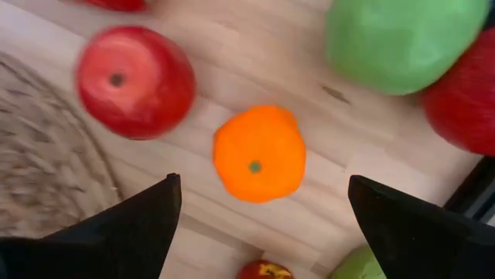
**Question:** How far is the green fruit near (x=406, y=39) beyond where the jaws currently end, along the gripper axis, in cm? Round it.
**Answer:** 4

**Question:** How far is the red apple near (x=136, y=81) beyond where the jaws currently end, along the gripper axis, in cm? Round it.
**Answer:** 6

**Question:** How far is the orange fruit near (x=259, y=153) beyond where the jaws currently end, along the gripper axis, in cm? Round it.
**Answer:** 6

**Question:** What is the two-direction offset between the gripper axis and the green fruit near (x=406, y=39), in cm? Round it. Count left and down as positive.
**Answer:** -7, -6

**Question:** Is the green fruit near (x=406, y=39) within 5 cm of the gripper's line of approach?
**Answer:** No.

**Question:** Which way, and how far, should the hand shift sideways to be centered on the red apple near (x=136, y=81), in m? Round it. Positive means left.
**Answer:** 0.08

